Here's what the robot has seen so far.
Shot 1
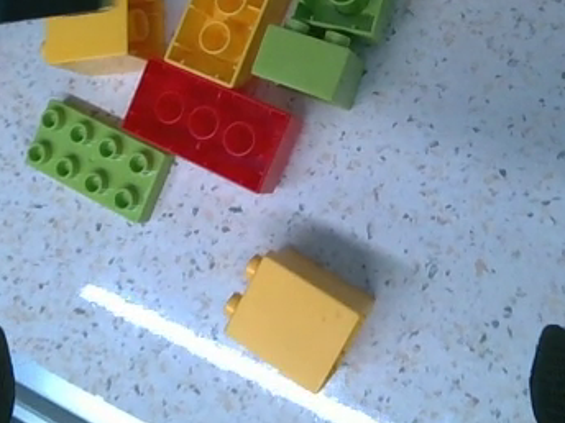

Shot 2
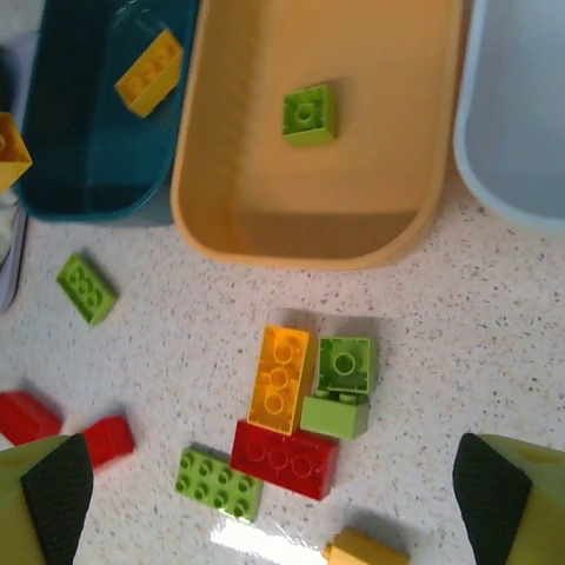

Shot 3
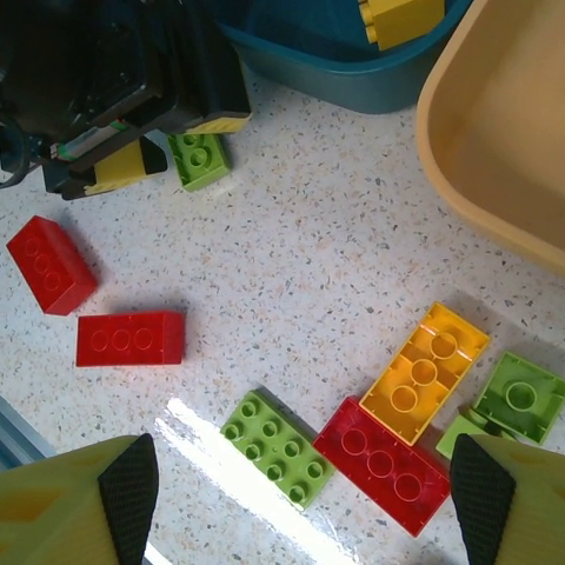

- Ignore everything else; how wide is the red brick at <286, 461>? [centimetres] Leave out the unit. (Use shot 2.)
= 3.1
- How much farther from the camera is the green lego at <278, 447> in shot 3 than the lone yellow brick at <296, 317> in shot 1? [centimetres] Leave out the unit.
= 3.3
